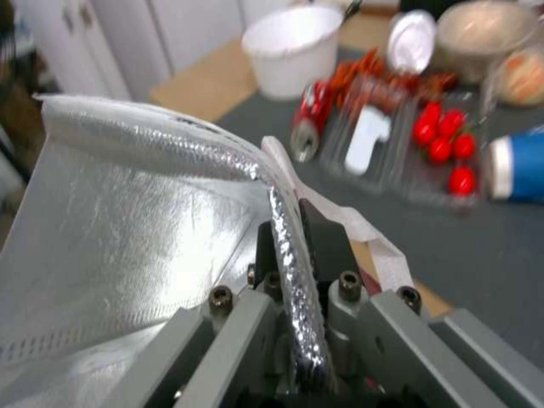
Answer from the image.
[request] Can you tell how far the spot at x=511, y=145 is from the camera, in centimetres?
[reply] Looks like 32.1 cm.
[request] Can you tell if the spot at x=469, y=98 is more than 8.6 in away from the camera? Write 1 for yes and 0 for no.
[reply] 1
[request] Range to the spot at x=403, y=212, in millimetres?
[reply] Maybe 365 mm.
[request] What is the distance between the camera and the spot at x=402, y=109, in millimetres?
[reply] The camera is 464 mm from the spot at x=402, y=109.
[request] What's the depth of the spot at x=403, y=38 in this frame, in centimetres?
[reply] I'd say 52.5 cm.
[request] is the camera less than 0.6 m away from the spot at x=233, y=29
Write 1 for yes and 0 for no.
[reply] 0
